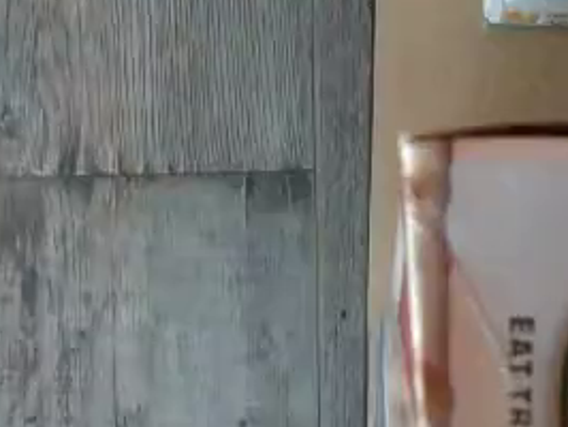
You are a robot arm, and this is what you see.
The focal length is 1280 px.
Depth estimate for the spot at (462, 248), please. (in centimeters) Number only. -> 13.2
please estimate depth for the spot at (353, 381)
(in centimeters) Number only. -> 41.1
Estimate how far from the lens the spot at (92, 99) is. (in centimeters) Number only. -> 43.0
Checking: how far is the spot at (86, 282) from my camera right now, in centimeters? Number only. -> 42.6
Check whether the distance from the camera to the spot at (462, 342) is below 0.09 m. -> No.
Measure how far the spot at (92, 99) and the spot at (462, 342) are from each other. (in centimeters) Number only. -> 31.3
